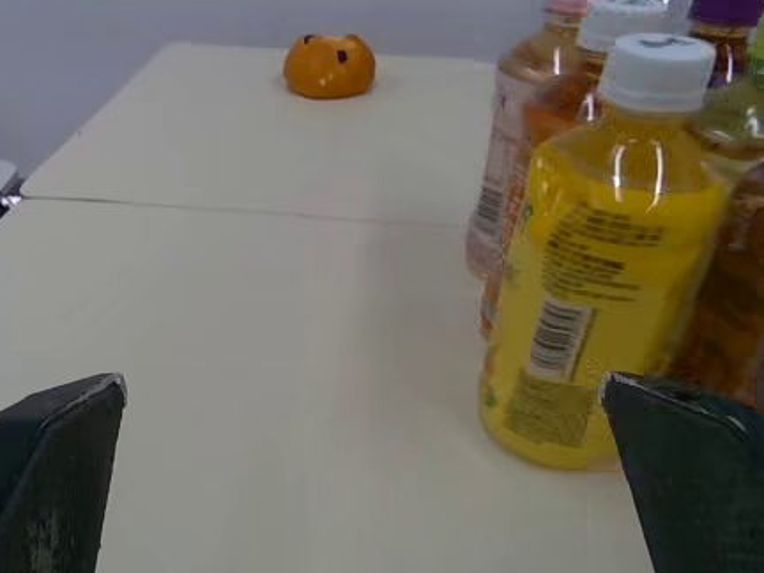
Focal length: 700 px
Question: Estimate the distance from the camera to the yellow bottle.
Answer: 22.5 centimetres.

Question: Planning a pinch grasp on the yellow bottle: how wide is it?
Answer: 6.1 centimetres.

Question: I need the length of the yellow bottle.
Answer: 15.4 centimetres.

